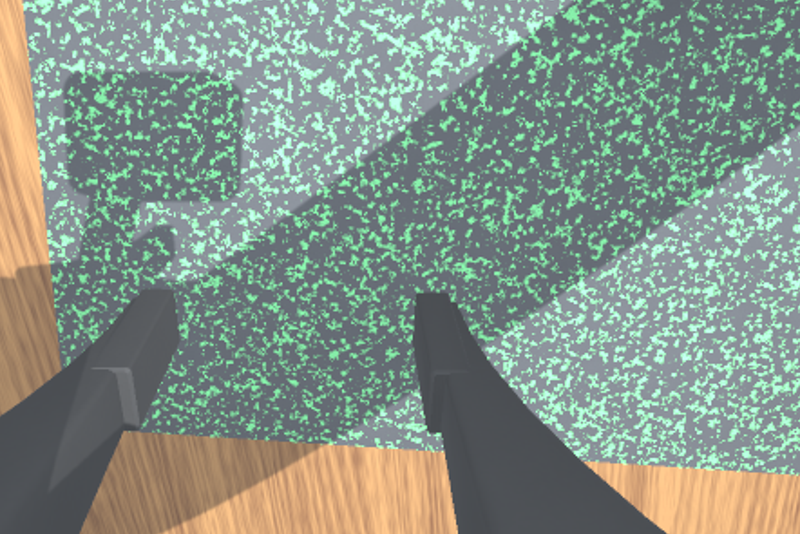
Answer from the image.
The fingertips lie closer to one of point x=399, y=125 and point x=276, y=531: point x=399, y=125.
